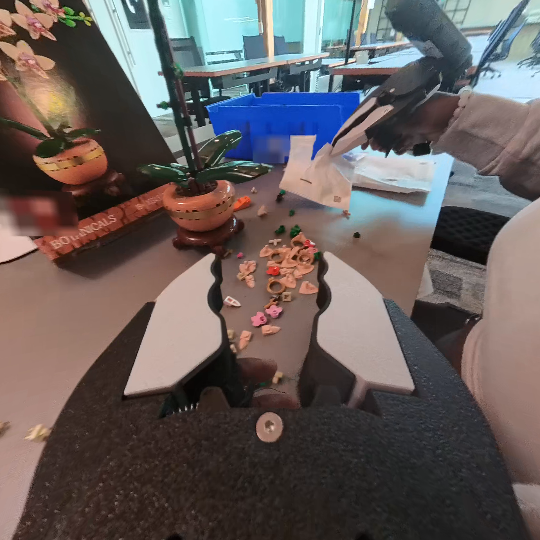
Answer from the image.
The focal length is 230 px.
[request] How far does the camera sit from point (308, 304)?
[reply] 22.3 cm
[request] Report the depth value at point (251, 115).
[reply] 44.8 cm
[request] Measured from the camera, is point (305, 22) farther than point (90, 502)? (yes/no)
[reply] Yes
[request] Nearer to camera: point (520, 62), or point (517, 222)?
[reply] Point (517, 222)
